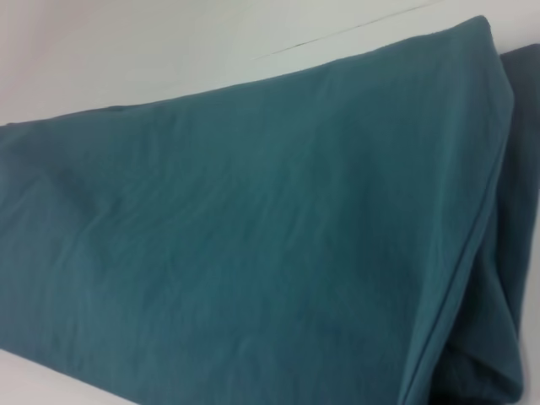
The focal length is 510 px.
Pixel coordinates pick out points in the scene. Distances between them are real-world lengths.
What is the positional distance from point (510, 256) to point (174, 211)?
216mm

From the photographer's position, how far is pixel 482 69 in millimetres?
266

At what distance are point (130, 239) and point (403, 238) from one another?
0.20 meters

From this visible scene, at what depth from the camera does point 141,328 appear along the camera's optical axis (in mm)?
314

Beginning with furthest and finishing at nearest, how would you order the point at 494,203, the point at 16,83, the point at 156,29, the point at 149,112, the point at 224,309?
the point at 16,83 → the point at 156,29 → the point at 149,112 → the point at 224,309 → the point at 494,203

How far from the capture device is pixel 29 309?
1.265 ft

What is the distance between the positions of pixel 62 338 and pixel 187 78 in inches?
8.92

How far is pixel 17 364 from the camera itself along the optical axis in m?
0.36

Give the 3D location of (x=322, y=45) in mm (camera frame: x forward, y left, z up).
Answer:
(361, -34, 112)

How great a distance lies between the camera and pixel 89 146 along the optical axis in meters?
0.46

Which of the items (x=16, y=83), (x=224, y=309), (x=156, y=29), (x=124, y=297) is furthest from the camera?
(x=16, y=83)

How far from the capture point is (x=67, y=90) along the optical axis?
0.55 meters

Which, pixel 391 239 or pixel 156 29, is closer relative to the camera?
pixel 391 239

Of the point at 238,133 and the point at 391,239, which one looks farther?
the point at 238,133

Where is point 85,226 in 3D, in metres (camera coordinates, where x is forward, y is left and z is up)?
(0.398, 0.146, -0.017)

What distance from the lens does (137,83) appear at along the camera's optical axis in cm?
47.9

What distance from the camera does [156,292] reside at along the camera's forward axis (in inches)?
12.65

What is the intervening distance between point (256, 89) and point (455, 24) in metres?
0.14

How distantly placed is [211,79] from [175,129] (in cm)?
5.1

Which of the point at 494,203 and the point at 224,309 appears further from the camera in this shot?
the point at 224,309

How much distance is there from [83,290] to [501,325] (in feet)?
0.89

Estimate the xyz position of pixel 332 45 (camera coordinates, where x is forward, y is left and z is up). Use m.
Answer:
(0.355, -0.040, 0.110)

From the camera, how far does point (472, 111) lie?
256mm
